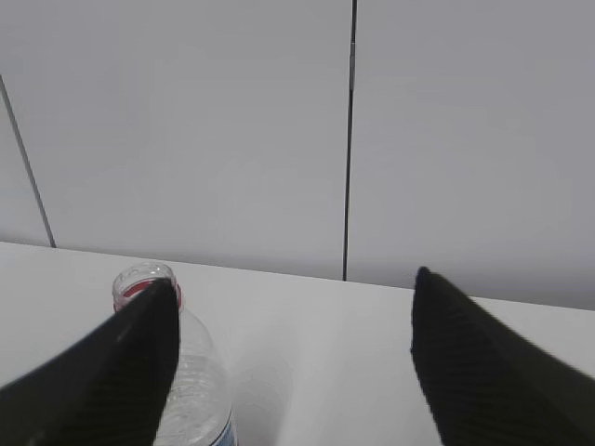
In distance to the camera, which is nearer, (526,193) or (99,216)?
(526,193)

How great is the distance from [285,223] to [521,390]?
18.98 inches

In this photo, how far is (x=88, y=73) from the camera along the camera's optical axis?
0.496m

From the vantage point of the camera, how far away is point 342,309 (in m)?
0.520

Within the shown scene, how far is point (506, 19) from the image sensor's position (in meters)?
0.393

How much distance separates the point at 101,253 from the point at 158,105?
0.830ft

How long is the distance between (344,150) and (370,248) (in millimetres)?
132

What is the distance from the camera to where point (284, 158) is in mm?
505

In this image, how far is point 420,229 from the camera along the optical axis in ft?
1.711

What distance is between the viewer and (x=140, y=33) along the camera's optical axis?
0.461m

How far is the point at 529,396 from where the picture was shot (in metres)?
0.071

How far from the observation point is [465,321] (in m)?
0.092

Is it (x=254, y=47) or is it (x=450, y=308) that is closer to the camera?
(x=450, y=308)

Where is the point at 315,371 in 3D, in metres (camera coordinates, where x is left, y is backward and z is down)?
(-0.015, -0.447, 0.161)

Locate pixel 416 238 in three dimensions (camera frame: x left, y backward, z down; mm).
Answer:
(-136, -529, 37)

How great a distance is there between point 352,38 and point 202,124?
18.7cm

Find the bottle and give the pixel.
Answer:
(196, 391)

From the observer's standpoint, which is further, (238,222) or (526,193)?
(238,222)
